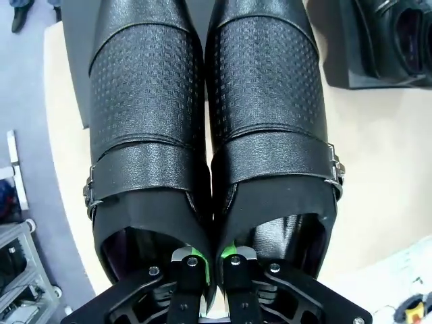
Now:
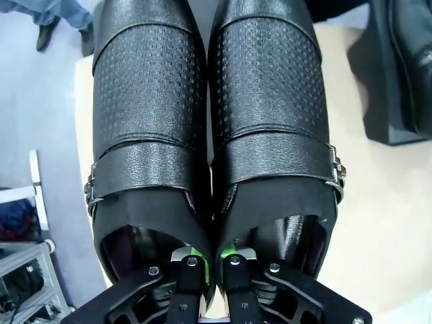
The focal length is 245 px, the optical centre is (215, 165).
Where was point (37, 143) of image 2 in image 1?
[14, 123]
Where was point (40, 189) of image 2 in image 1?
[18, 168]
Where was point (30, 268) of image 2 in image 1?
[12, 250]
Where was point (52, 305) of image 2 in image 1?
[37, 286]
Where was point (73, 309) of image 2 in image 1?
[58, 289]
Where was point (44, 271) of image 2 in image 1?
[27, 251]
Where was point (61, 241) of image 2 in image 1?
[41, 220]
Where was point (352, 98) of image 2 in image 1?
hidden
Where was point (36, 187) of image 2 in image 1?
[15, 167]
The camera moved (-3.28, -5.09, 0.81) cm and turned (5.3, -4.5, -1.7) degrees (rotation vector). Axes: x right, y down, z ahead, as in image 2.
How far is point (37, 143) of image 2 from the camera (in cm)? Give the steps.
In image 1: (14, 123)
Lens distortion: too large to triangulate
Depth ≈ 126.5 cm
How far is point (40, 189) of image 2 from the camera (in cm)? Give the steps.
In image 1: (18, 168)
Lens distortion: too large to triangulate
Depth ≈ 124.6 cm
